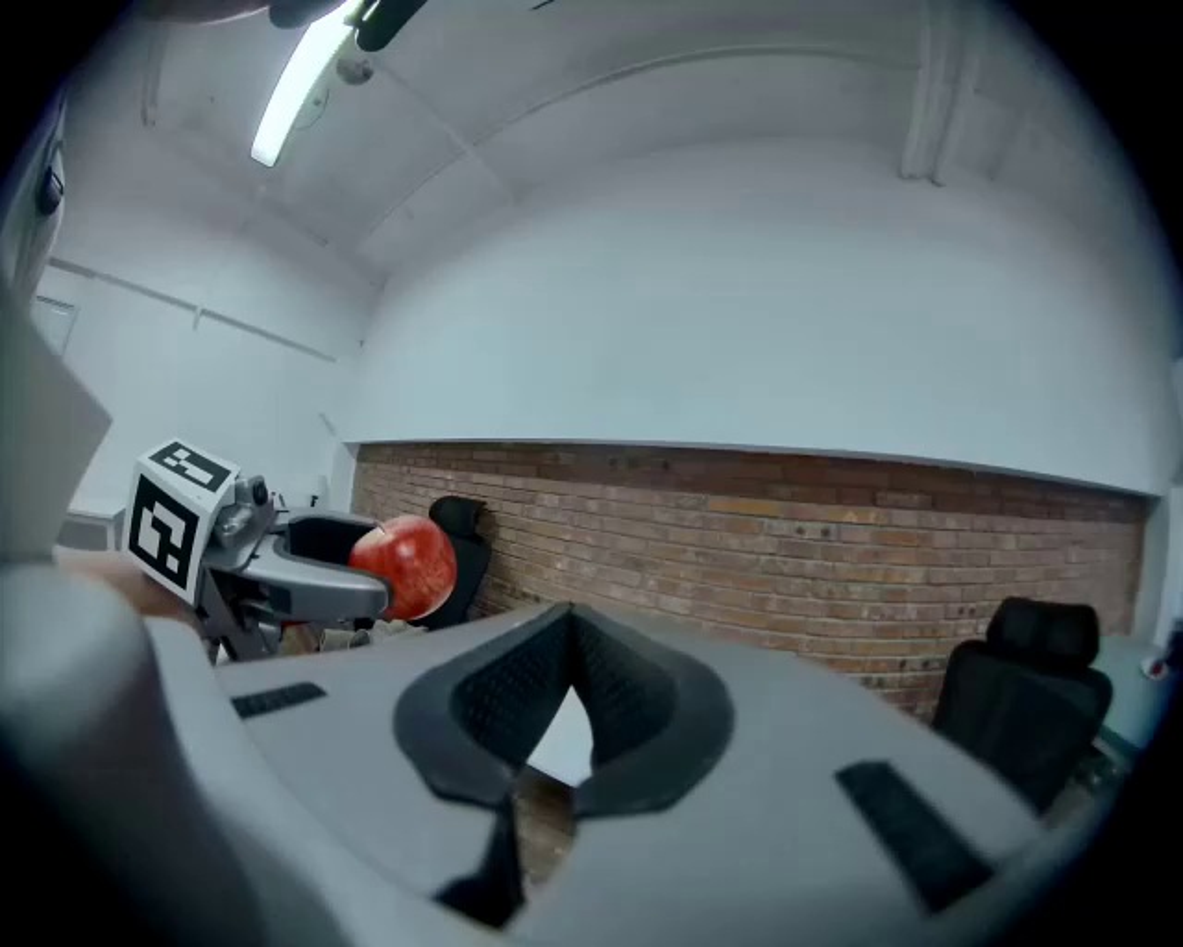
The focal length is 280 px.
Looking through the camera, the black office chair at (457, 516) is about 1.096 m away.
